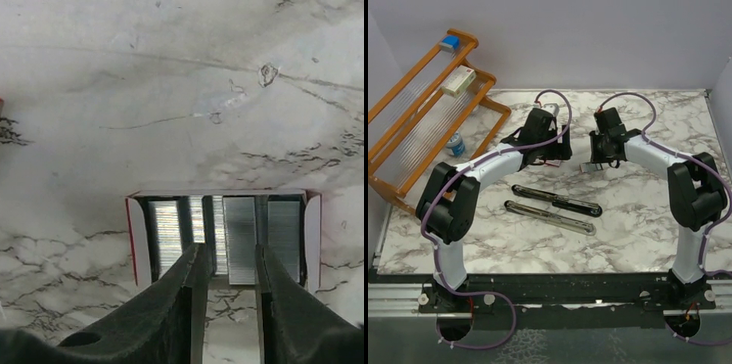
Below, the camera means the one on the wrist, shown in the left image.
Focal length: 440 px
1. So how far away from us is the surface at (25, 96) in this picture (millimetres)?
190
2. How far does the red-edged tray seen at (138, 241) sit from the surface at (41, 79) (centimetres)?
7.4
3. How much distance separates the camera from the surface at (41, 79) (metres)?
0.186
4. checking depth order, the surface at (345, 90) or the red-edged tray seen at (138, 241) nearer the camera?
surface at (345, 90)
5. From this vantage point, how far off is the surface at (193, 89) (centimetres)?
17.0
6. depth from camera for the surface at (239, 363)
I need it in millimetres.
194
